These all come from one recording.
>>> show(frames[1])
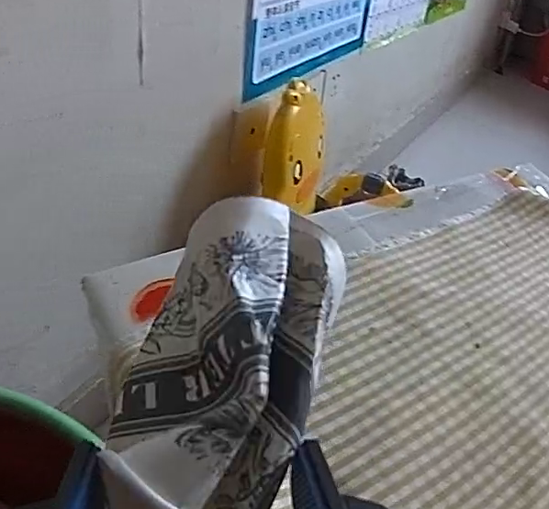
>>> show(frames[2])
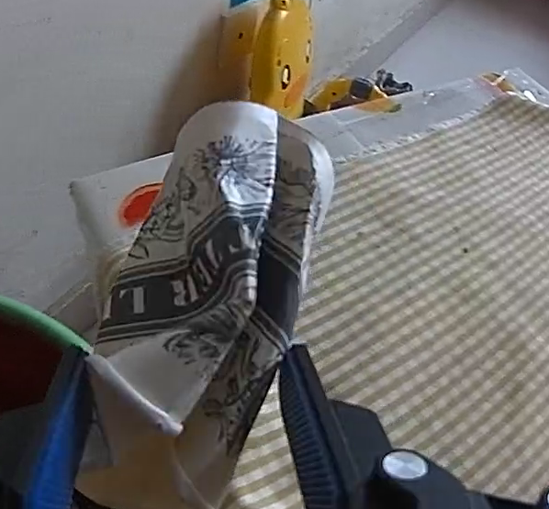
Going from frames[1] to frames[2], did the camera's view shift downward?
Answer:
yes
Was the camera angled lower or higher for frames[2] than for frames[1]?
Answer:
lower
